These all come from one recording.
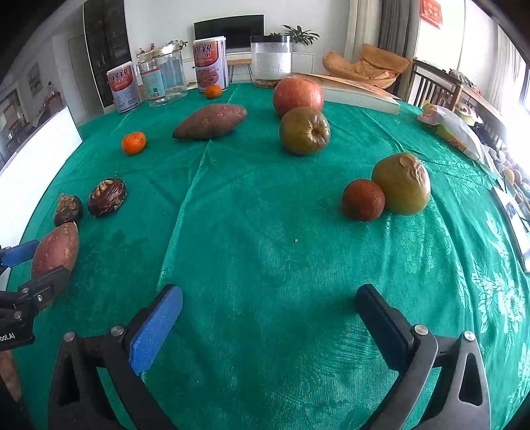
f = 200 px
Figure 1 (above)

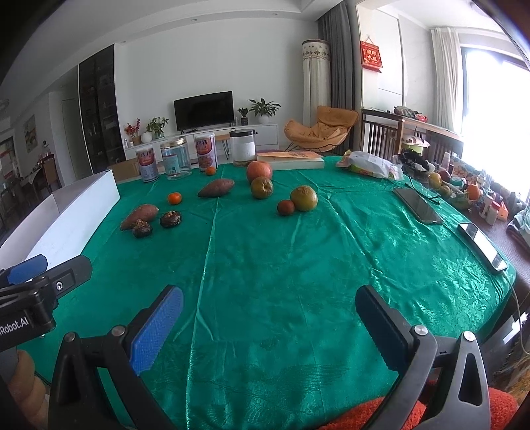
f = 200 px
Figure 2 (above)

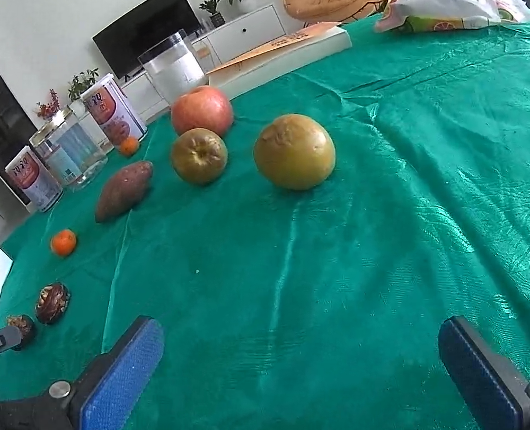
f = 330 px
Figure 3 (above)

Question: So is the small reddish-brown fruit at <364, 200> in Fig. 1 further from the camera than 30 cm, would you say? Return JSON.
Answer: {"estimate": false}

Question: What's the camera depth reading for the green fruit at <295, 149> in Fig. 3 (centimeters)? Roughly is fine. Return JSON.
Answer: {"estimate_cm": 19}

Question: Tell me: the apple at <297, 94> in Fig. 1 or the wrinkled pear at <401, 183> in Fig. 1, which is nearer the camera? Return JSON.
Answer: {"estimate": "wrinkled pear"}

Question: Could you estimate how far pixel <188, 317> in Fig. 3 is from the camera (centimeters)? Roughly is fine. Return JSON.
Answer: {"estimate_cm": 18}

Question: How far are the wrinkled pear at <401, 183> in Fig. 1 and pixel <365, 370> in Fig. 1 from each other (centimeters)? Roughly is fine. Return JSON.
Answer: {"estimate_cm": 12}

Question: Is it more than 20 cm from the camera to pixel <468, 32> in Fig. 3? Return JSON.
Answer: {"estimate": true}

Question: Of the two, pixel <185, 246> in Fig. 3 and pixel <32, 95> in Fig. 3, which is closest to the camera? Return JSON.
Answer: {"estimate": "pixel <185, 246> in Fig. 3"}

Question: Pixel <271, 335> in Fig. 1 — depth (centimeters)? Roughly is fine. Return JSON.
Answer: {"estimate_cm": 10}

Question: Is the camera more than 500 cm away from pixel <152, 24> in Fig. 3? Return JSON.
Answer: {"estimate": false}

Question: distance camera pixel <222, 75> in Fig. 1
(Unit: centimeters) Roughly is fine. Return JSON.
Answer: {"estimate_cm": 31}

